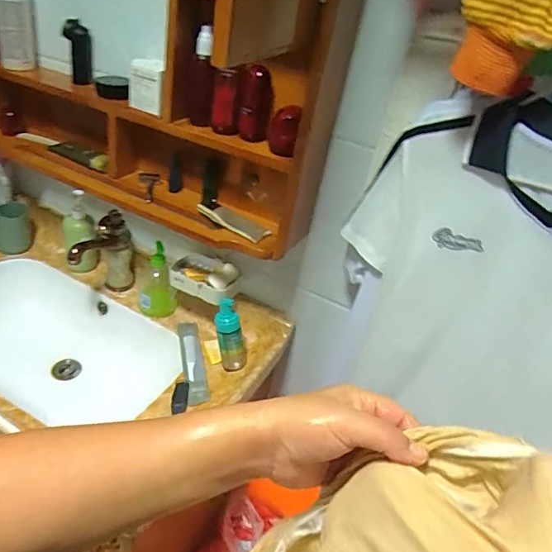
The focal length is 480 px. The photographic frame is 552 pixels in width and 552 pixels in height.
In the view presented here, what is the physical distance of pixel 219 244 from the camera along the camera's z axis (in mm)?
843

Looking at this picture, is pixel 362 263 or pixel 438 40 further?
pixel 362 263

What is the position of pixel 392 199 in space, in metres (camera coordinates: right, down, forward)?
(0.163, -0.110, 0.694)

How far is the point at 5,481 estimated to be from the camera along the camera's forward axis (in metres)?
0.291

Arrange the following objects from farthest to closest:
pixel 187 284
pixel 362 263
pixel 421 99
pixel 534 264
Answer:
pixel 187 284, pixel 362 263, pixel 421 99, pixel 534 264

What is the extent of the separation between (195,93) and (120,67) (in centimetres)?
34.3

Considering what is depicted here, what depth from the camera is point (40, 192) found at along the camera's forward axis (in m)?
1.285

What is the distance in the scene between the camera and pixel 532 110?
1.767 feet

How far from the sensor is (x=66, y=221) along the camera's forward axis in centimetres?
111.2

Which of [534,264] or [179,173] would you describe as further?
[179,173]

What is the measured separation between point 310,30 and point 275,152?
18.7 centimetres

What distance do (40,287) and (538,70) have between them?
1.089 m

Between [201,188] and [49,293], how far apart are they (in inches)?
19.96

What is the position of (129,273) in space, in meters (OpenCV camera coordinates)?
(-0.364, -0.006, 1.151)

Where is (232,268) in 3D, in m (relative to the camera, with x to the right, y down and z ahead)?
(-0.094, -0.016, 1.011)

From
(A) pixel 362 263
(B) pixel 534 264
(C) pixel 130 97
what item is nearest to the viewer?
(B) pixel 534 264

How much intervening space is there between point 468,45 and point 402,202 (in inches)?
8.98

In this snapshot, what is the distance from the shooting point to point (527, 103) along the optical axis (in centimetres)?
53.5

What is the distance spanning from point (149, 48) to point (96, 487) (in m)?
0.995

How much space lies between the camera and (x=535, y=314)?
1.906 feet

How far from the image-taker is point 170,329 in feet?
3.540

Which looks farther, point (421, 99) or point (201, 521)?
point (201, 521)

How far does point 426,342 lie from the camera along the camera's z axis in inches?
27.90
